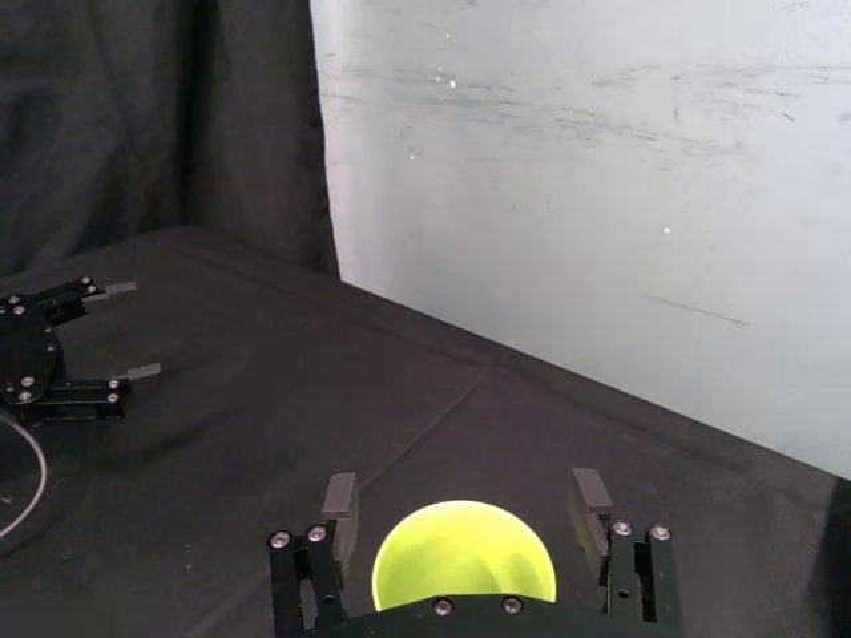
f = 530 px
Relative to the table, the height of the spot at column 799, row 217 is 0.085 m.
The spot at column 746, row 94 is 0.192 m above the table.
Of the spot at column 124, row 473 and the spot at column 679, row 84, the spot at column 679, row 84 is higher.
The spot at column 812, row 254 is 0.052 m above the table.
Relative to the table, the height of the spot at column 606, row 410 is 0.000 m.
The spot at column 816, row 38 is 0.239 m above the table.
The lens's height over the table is 0.274 m.
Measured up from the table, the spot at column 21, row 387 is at 0.099 m.
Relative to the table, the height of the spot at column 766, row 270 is 0.024 m.
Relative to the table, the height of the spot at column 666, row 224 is 0.050 m.
